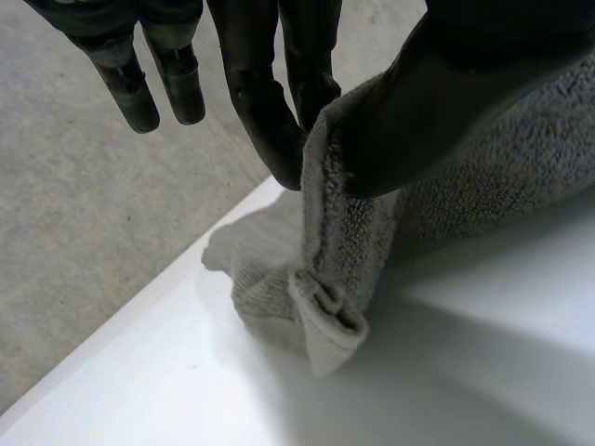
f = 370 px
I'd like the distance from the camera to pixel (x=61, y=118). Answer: Looking through the camera, pixel (x=61, y=118) is about 535 millimetres away.
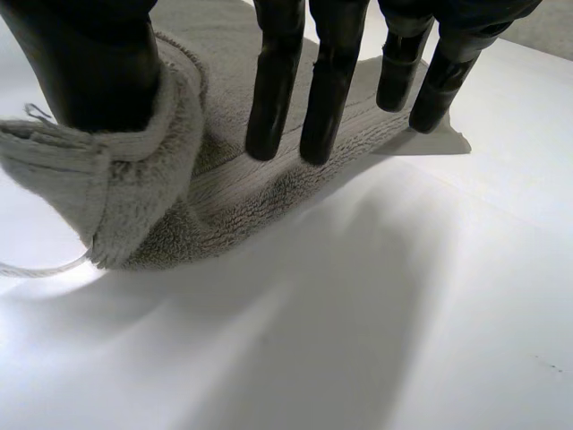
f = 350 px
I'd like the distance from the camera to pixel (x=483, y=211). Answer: Looking through the camera, pixel (x=483, y=211) is about 240 millimetres away.
